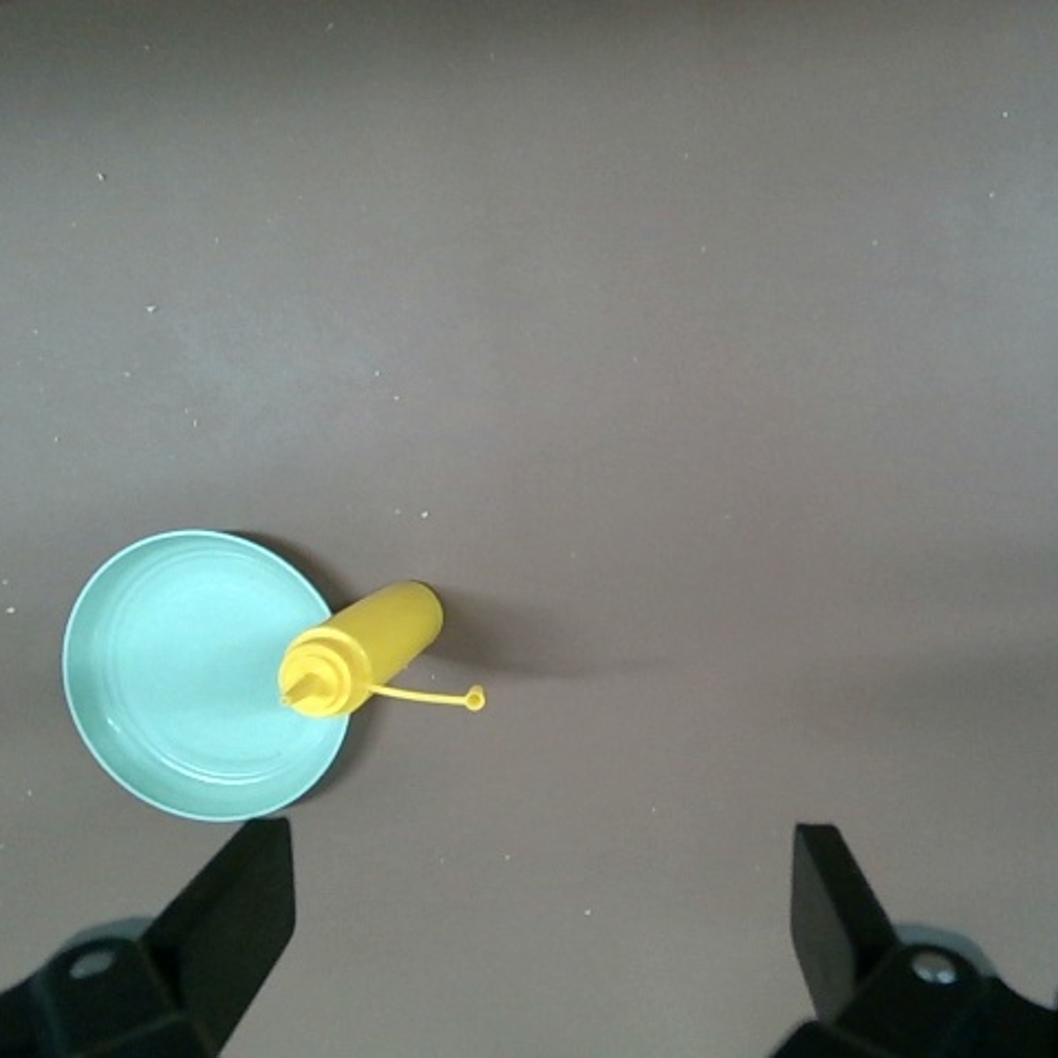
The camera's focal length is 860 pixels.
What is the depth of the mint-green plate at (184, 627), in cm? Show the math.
Actual size ≈ 19.9 cm
Edge pixels: (180, 531), (221, 821)
Apparent size = √((221 - 180)² + (821 - 531)²) = 293 px
Distance = focal length × actual size / apparent size = 860 × 19.9 / 293 = 58.4 cm
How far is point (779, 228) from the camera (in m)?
0.518
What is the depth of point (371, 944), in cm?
60.4
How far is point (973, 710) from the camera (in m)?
0.547
